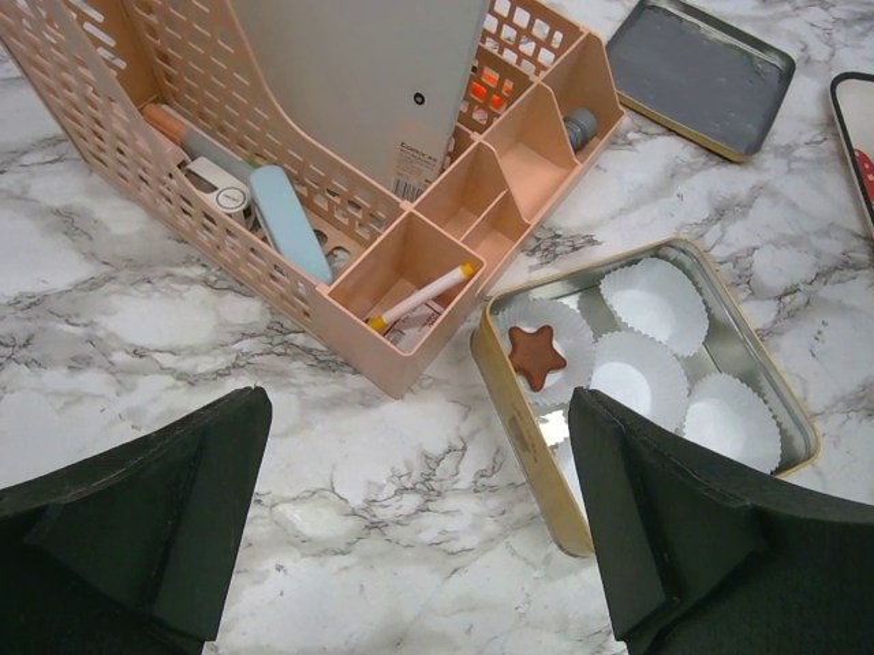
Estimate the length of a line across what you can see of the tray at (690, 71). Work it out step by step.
Real span: about 19.0 cm
Opposite edges: (615, 33), (775, 115)
Span in the image = sqrt((775 - 615)^2 + (115 - 33)^2) = 180 px
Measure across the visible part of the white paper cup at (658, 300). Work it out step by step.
Real span: about 8.6 cm
Opposite edges: (609, 273), (706, 328)
Span in the image = sqrt((706 - 609)^2 + (328 - 273)^2) = 112 px
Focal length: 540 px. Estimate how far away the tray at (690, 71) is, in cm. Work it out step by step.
Depth = focal length * real span / span in the image = 540 * 19.0 / 180 = 57.0 cm
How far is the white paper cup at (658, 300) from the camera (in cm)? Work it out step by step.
Depth = focal length * real span / span in the image = 540 * 8.6 / 112 = 41.5 cm
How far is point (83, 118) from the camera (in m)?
0.343
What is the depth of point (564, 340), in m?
0.404
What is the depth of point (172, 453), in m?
0.096
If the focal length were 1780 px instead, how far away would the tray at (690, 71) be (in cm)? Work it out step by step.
Depth = focal length * real span / span in the image = 1780 * 19.0 / 180 = 187.9 cm
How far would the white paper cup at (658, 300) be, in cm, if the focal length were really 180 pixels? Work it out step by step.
Depth = focal length * real span / span in the image = 180 * 8.6 / 112 = 13.8 cm
